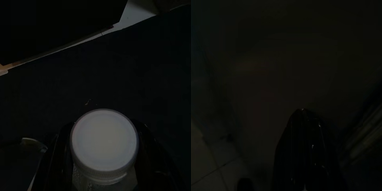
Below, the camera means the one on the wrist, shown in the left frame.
Straight-line distance, the round white cap at (103, 144) to the point at (79, 125): 15 millimetres.
The round white cap at (103, 144) appears at a camera distance of 75 millimetres.
Along the camera's viewing axis, the point at (77, 144) is 74 millimetres out.
The point at (100, 79) and the point at (103, 170) are 617 millimetres apart.
The camera sees the point at (79, 125) at a depth of 81 millimetres.
Along the camera's viewing axis, the point at (165, 53) is 729 millimetres out.
The camera sees the point at (103, 121) at a depth of 83 millimetres.
The point at (103, 170) sits 69 millimetres from the camera.
